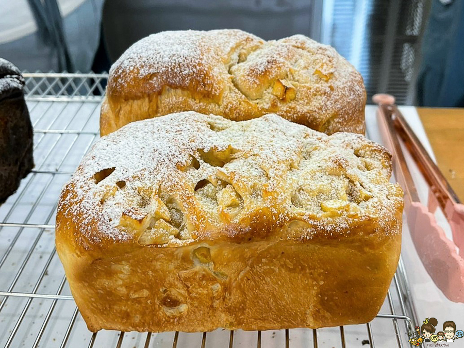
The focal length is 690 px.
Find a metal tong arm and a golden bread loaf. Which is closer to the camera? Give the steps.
Metal tong arm: at (395, 149), depth ≈ 51.1 cm
Golden bread loaf: at (228, 227), depth ≈ 34.0 cm
Compare the depths: 34.0 < 51.1
Answer: golden bread loaf
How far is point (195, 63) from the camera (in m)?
0.439
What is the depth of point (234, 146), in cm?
37.7
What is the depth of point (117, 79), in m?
0.452
